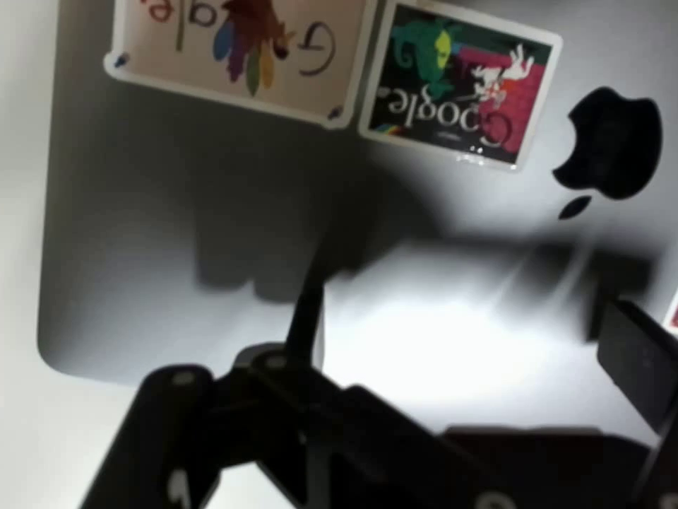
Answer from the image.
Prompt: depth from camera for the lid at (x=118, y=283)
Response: 6.5 in

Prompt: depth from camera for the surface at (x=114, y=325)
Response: 6.7 in

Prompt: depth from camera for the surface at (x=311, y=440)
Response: 3.7 in

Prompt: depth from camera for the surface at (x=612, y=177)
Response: 6.0 in

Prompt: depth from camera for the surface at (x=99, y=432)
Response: 8.4 in

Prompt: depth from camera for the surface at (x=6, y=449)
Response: 8.6 in

